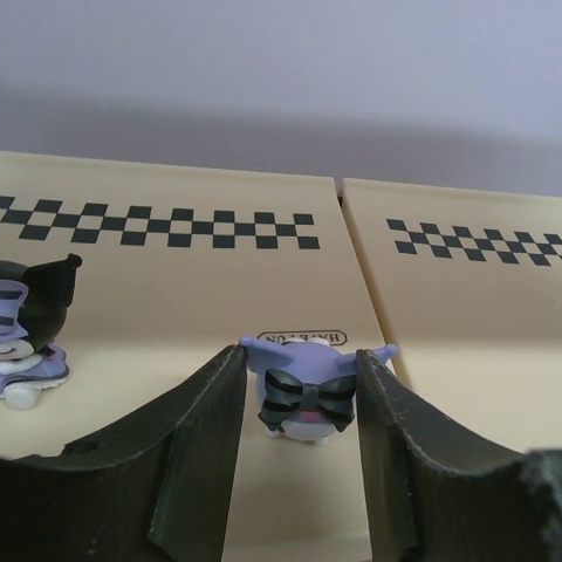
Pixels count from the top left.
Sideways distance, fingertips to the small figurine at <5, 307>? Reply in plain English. It comes to 91 mm left.
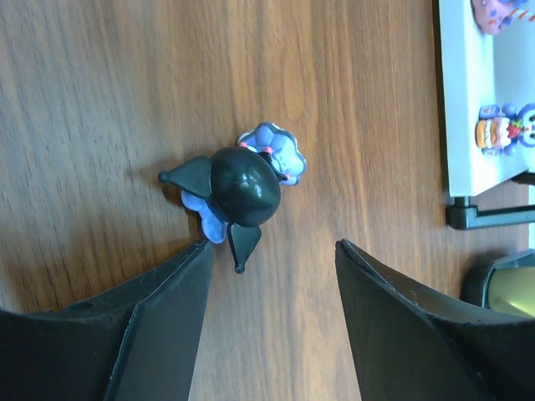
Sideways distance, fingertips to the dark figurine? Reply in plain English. It comes to 15 mm left.
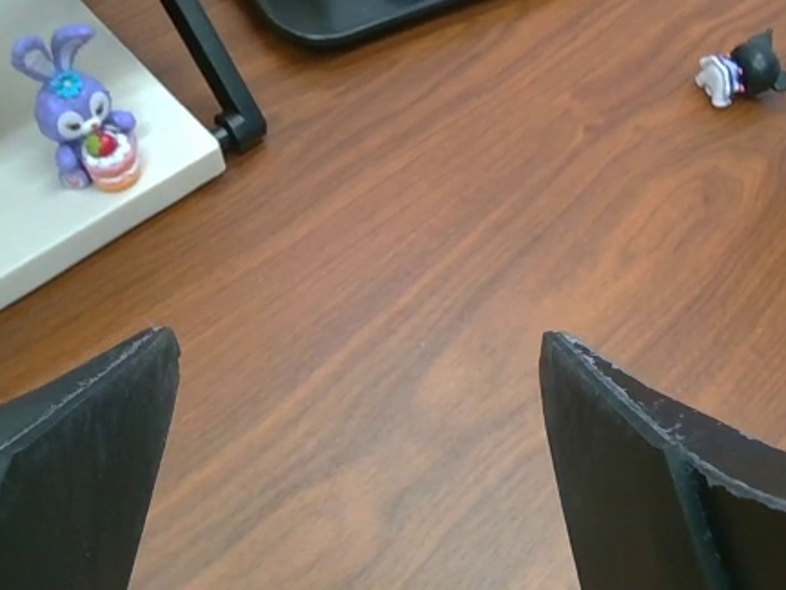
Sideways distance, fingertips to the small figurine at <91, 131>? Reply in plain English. It comes to 141 mm left.
